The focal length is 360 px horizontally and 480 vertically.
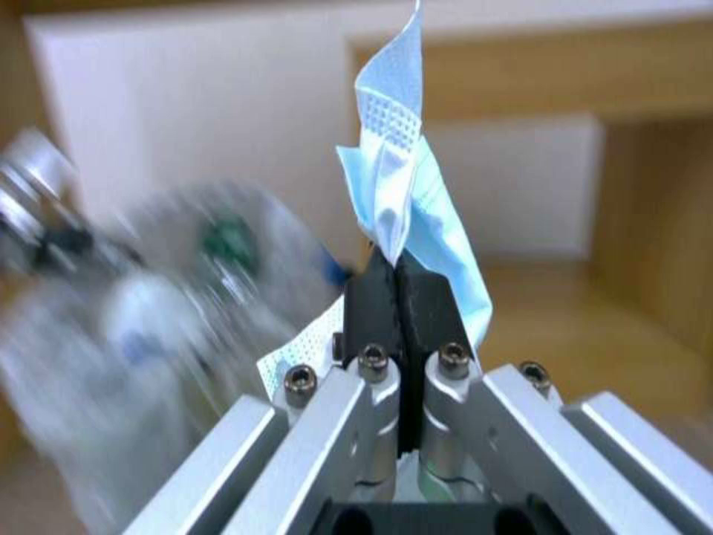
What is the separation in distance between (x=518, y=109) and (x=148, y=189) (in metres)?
0.971

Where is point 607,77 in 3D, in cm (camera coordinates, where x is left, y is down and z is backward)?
(-34.1, -18.3, -48.5)

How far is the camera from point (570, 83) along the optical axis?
48.9 centimetres

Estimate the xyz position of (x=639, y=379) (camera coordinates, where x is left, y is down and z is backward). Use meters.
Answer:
(-0.479, 0.154, -0.600)

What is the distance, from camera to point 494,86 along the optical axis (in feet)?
1.625

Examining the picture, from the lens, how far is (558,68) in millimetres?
486

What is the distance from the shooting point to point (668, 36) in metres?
0.470

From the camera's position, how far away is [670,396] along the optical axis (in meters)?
0.601

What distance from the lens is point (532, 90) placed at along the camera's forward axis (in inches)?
19.44

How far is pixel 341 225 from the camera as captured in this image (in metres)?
1.028

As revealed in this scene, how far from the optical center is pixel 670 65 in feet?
1.565

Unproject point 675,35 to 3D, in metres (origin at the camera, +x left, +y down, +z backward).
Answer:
(-0.418, -0.218, -0.469)

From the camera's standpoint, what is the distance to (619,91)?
48.8 cm
